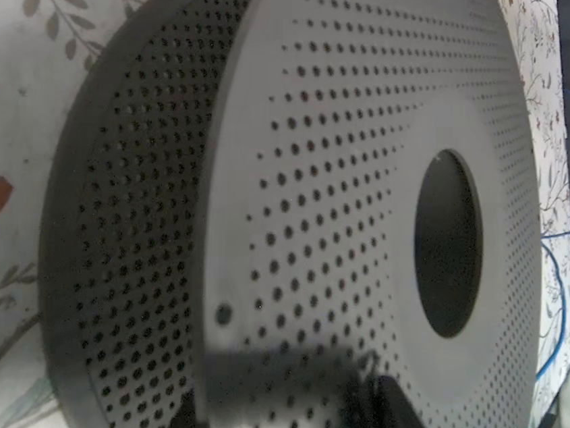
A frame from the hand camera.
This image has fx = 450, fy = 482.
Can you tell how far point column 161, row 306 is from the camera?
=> around 137 millimeters
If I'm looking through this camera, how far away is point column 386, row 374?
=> around 104 millimeters
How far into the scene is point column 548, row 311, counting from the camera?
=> around 493 millimeters
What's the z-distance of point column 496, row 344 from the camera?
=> around 169 millimeters
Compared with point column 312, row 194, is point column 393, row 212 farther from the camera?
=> yes
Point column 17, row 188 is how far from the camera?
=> around 111 millimeters
